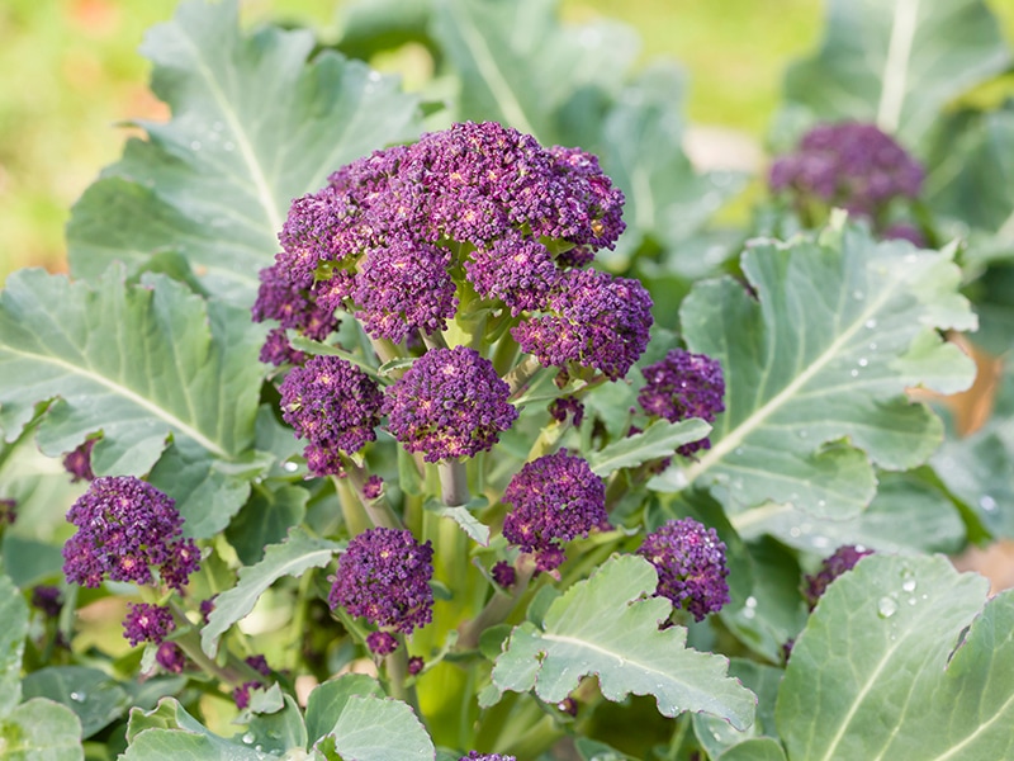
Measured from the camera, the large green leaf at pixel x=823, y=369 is 62.3 cm away.
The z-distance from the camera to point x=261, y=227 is 66.1 cm.
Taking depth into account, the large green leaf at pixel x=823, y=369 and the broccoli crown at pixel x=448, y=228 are 18.9 cm apart.
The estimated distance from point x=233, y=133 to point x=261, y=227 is 4.0 cm.
